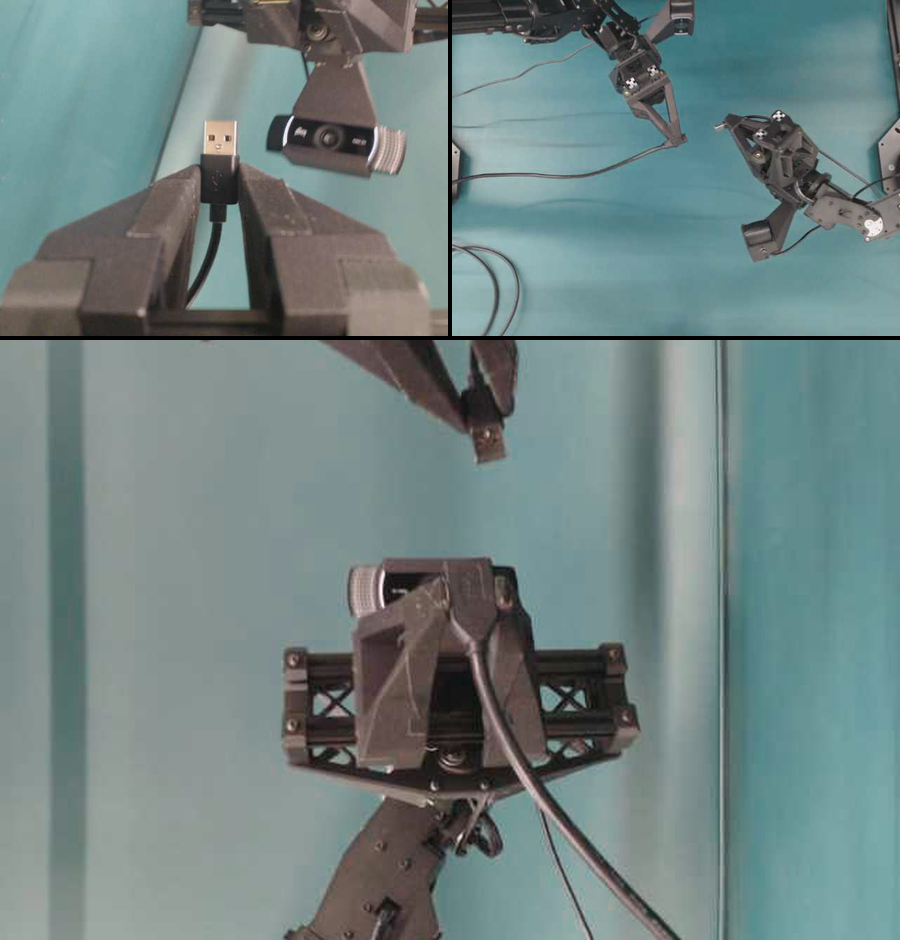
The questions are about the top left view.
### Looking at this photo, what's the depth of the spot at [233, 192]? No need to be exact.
16 cm, roughly.

